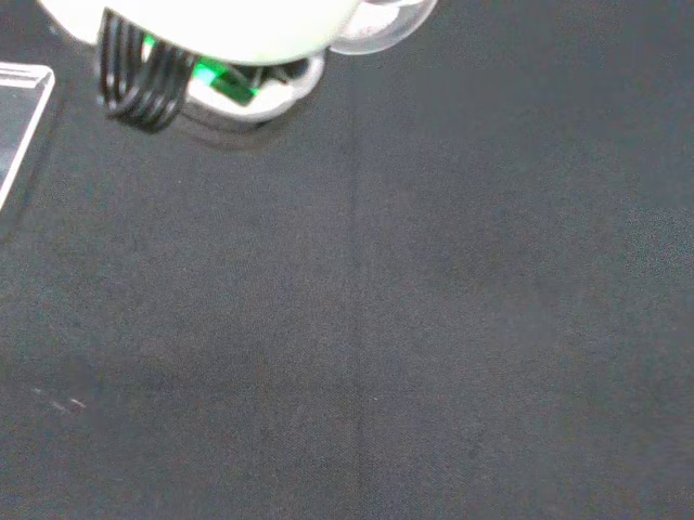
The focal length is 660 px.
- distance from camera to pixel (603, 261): 30.4 cm
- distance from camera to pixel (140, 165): 30.7 cm
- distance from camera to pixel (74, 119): 32.0 cm
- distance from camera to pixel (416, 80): 37.4 cm
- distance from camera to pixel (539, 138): 35.5 cm
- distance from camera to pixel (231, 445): 23.0 cm
